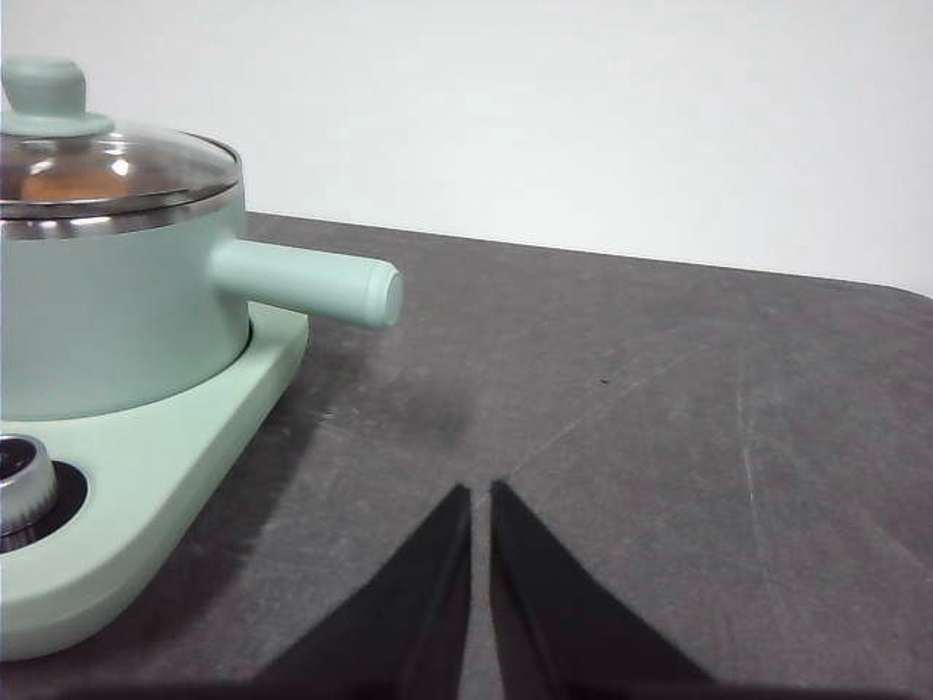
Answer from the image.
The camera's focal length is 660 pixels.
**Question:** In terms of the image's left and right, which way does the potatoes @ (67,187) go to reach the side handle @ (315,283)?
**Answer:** Right

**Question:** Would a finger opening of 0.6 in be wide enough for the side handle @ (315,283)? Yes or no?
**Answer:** No

